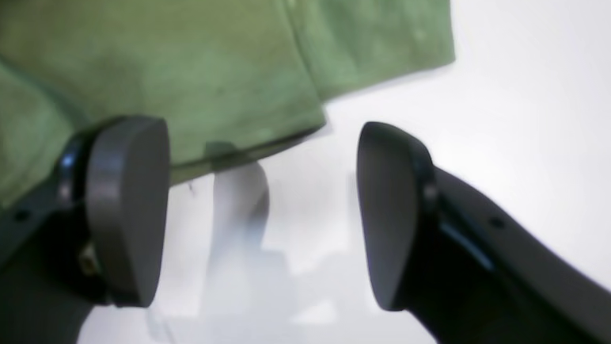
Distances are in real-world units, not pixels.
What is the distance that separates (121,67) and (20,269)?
0.401 feet

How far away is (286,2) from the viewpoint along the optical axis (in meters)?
0.17

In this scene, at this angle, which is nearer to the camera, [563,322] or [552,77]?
[563,322]

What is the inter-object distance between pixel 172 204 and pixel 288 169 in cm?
5.2

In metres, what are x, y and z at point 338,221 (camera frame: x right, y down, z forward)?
(0.013, 0.021, 0.183)

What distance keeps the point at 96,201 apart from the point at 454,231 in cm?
6.4

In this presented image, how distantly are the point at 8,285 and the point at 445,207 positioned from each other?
0.07m

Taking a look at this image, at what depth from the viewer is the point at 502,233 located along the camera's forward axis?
7.6cm

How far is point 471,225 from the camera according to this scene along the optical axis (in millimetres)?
77

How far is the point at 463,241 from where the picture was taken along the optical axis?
2.99 inches

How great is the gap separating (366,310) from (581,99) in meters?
0.12

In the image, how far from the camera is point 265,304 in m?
0.19

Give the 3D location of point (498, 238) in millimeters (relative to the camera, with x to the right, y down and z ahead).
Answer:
(31, 11, 74)

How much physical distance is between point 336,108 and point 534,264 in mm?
115

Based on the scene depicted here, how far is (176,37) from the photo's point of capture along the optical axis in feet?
0.55

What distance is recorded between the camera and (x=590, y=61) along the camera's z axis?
0.17 metres

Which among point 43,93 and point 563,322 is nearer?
point 563,322

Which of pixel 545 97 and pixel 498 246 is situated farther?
pixel 545 97

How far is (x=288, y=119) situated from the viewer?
6.66 inches

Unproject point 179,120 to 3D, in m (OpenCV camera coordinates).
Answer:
(-0.051, -0.021, 0.171)

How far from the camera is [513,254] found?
0.07m
